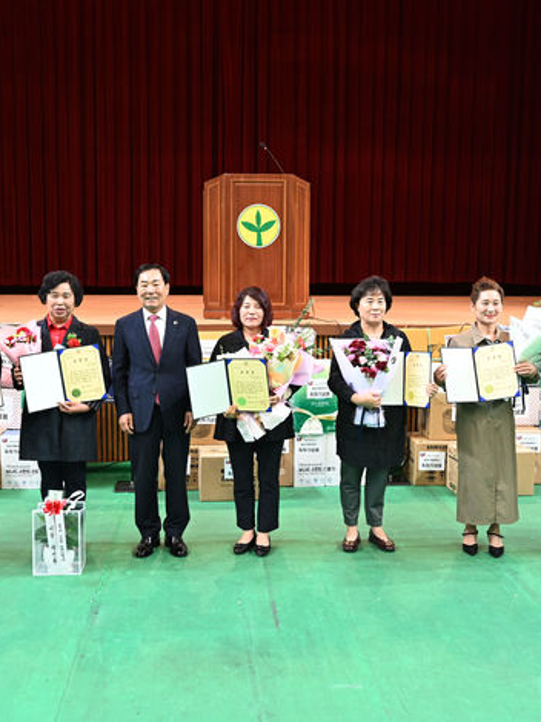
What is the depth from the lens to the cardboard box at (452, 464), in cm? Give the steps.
Edges: (452, 442), (451, 491)
Physical size parallel to the image plane: about 29.7 cm
Apparent size = sqrt((452 - 451)^2 + (491 - 442)^2) = 49 px
Focal length: about 830 px
Depth = focal length * physical size / apparent size = 830 * 29.7 / 49 = 503.1 cm
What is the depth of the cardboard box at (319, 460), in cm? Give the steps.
Edges: (316, 435), (316, 487)
Physical size parallel to the image plane: about 31.7 cm
Apparent size = 487 - 435 = 52 px
Depth = focal length * physical size / apparent size = 830 * 31.7 / 52 = 506.0 cm
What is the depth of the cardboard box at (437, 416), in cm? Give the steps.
Edges: (441, 391), (440, 440)
Physical size parallel to the image plane: about 30.9 cm
Apparent size = sqrt((441 - 440)^2 + (440 - 391)^2) = 49 px
Depth = focal length * physical size / apparent size = 830 * 30.9 / 49 = 523.4 cm
